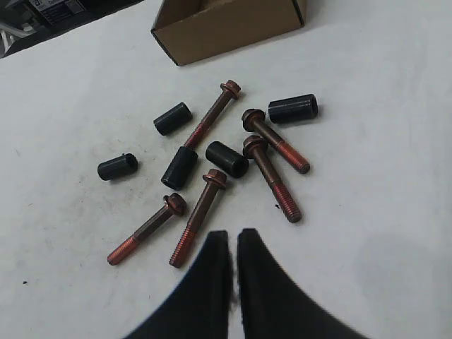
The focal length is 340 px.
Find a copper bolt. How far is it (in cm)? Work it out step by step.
Position in the image: (174, 205)
Edge pixels: (111, 253), (182, 198)
Apparent size = sqrt((182 - 111)**2 + (253 - 198)**2) = 90 px
Actual size ~ 7.1 cm
Depth = focal length * actual size / apparent size = 340 * 7.1 / 90 = 26.8 cm
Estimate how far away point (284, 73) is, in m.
0.297
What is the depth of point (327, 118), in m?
0.248
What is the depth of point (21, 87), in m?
0.595
